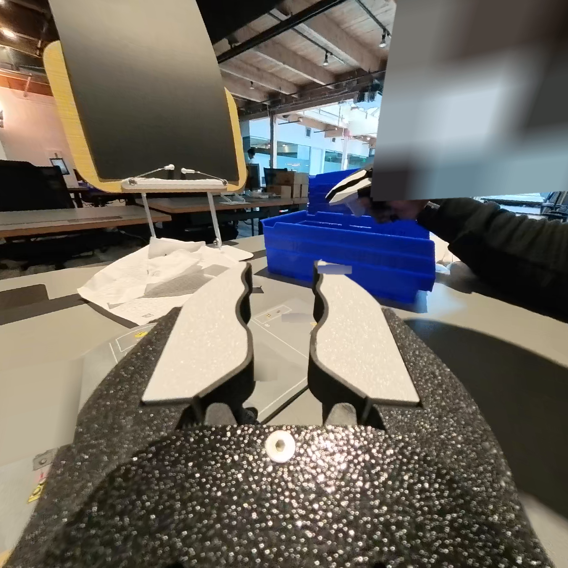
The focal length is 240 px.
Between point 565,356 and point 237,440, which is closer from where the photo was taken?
point 237,440

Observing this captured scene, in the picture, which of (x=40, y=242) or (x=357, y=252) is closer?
(x=357, y=252)

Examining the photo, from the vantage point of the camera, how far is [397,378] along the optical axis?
67 millimetres

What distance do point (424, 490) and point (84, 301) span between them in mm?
441

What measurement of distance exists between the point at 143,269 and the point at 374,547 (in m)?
0.412

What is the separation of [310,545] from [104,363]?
0.209 m

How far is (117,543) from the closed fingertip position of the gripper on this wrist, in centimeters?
12.0

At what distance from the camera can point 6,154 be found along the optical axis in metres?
4.993

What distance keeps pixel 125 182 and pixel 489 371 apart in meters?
0.608

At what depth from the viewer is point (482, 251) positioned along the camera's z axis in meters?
0.421

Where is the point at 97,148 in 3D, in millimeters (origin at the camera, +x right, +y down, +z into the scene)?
(-331, -241, 424)

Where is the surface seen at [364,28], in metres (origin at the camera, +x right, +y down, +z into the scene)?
(1.414, -4.481, 4.180)

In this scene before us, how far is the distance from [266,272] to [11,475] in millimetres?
390

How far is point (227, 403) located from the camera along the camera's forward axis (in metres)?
0.070

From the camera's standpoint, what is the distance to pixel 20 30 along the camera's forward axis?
376.4cm

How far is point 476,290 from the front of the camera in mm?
433

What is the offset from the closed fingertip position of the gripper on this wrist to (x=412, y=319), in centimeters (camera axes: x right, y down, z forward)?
(18.1, 6.0, 19.2)

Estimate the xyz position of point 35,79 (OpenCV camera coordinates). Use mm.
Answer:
(-5096, -4192, 4884)

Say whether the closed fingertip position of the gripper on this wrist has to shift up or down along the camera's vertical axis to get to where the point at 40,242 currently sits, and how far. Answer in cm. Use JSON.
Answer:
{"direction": "up", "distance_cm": 24.4}

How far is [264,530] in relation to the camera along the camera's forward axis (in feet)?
0.127

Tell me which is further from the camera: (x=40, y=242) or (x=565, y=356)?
(x=40, y=242)

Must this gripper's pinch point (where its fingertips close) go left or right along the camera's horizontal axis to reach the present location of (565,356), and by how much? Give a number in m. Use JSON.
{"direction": "right", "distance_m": 0.320}

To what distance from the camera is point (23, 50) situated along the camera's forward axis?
4.053 meters

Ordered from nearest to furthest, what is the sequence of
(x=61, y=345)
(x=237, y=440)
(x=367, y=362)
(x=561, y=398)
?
(x=237, y=440)
(x=367, y=362)
(x=561, y=398)
(x=61, y=345)

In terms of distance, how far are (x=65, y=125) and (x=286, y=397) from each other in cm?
55.2

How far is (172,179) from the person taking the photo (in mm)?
504

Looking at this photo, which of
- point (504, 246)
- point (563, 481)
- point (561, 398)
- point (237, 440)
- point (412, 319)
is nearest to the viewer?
point (237, 440)
